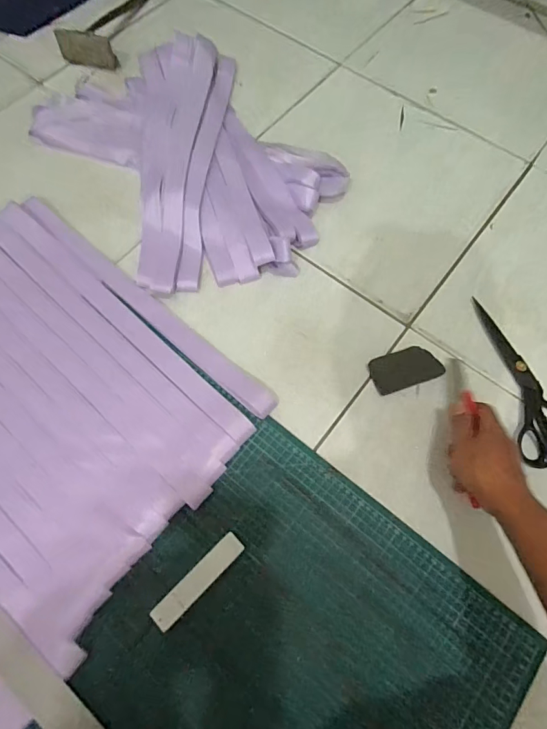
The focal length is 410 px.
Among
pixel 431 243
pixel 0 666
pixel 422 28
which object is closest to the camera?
pixel 0 666

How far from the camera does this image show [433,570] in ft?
1.544

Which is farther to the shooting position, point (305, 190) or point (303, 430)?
point (305, 190)

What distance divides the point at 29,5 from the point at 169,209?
2.266 ft

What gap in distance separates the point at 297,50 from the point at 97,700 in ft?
3.362

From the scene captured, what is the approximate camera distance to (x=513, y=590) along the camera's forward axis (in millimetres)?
458

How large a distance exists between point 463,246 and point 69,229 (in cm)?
59.4

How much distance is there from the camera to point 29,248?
598mm

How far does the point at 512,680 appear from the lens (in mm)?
435

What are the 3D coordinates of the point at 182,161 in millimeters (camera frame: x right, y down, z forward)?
(-139, -312, 637)

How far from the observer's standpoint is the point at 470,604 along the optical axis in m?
0.458

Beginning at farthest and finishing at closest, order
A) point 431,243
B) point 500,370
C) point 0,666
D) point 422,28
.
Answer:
point 422,28 → point 431,243 → point 500,370 → point 0,666

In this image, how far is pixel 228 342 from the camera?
57.0 cm

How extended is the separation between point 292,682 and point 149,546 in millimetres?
205

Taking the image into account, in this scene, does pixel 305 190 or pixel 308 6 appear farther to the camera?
pixel 308 6

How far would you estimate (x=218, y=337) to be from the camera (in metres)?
0.571

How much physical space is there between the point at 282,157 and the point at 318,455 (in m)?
0.465

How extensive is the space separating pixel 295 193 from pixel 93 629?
2.022ft

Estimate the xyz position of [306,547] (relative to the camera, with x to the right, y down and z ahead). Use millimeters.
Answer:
(37, 210, 477)

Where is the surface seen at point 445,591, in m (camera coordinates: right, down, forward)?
(0.192, 0.254, 0.463)

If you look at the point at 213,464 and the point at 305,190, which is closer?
the point at 213,464

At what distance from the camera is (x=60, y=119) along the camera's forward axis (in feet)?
2.287

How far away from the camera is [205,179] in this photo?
2.072 feet
